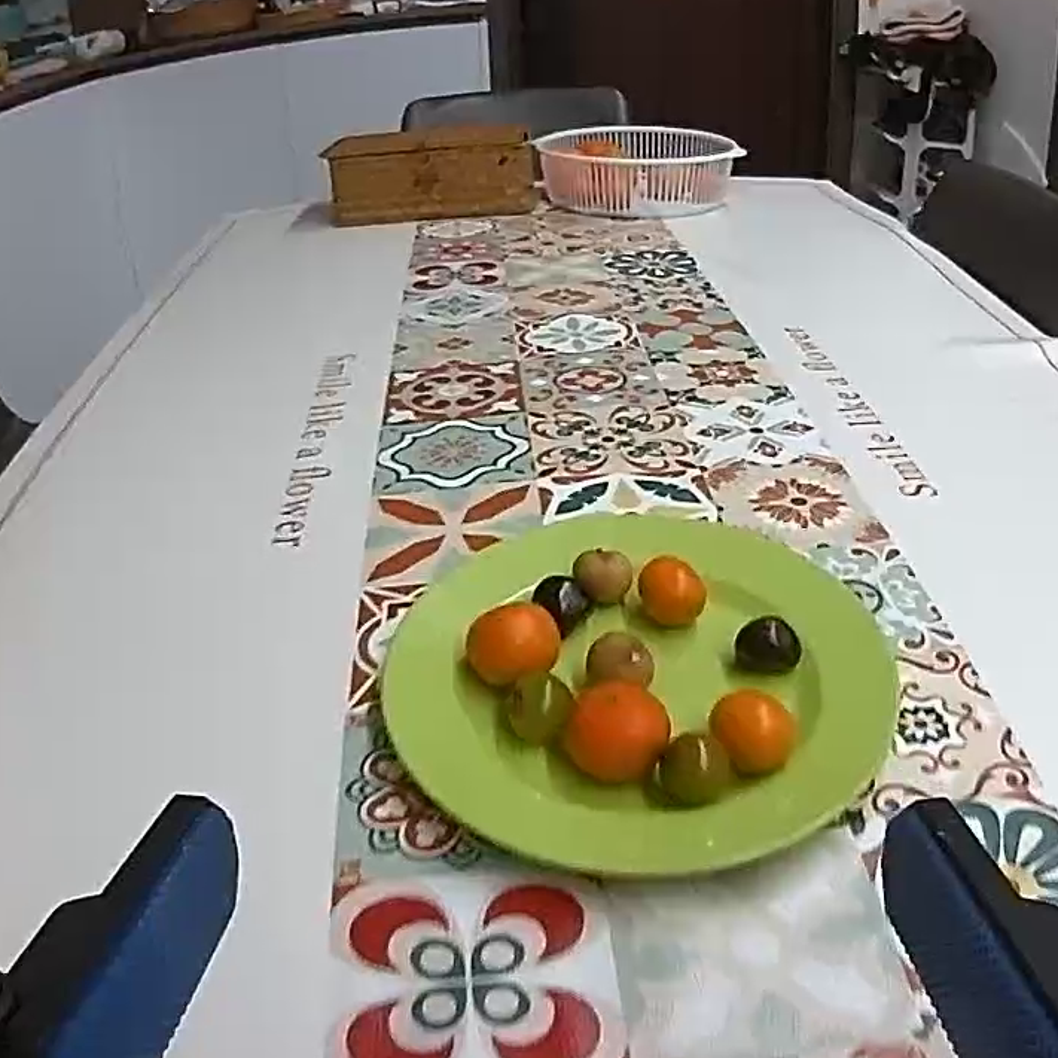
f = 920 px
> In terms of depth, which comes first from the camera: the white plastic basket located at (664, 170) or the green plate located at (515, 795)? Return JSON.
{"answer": "green plate"}
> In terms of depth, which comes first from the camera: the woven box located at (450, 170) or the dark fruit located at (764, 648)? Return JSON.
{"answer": "dark fruit"}
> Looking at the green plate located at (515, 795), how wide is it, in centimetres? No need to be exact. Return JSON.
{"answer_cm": 21}
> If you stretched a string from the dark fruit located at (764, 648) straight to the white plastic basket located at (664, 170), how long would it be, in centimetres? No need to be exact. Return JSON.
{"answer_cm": 80}
